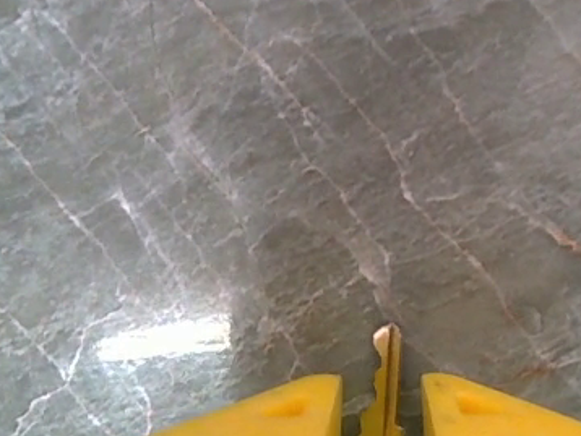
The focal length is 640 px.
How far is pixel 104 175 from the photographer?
9.2 cm

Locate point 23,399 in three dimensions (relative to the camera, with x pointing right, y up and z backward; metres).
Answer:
(-0.040, -0.027, -0.105)

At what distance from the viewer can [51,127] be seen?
9.1cm

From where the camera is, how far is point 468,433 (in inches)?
2.85

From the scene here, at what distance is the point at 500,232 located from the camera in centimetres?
8.4

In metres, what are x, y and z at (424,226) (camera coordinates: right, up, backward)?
(0.018, -0.001, -0.085)

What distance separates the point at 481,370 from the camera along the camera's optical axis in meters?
0.09

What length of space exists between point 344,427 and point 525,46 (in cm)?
6.0

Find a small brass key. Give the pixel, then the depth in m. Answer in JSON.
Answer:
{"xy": [383, 406], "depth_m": 0.093}

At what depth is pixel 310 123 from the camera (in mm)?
84

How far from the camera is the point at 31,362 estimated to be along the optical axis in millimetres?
103

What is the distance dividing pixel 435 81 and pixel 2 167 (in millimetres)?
61

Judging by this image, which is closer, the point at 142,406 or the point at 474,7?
the point at 474,7

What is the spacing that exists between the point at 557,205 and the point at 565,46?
0.83 inches

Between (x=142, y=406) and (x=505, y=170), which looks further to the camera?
(x=142, y=406)

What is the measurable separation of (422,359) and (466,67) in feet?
0.14

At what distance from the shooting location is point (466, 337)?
8.9cm
